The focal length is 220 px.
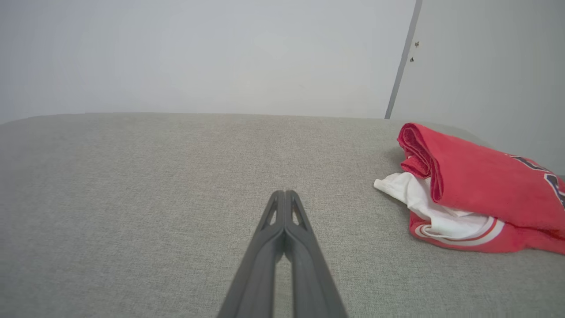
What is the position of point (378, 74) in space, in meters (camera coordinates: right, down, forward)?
(0.262, -0.225, 0.579)

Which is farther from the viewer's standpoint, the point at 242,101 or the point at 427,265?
the point at 242,101

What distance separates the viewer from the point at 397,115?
0.702m

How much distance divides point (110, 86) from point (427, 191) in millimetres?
826

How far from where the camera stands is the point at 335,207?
230mm

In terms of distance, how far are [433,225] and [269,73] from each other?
528 millimetres

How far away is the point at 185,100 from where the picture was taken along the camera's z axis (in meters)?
0.650

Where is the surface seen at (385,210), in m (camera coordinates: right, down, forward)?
(0.110, 0.056, 0.228)

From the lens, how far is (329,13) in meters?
0.511

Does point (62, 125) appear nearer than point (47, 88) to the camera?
Yes

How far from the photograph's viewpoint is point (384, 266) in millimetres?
183

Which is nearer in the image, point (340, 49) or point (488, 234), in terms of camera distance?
point (488, 234)

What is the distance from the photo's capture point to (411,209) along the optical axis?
21.2 cm

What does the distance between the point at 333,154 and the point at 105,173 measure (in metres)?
0.302

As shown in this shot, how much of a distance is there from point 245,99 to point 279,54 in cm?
15.9

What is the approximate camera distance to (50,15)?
21.21 inches

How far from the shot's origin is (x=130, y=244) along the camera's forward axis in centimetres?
19.7

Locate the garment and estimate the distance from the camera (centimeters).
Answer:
(476, 186), 20.3 centimeters
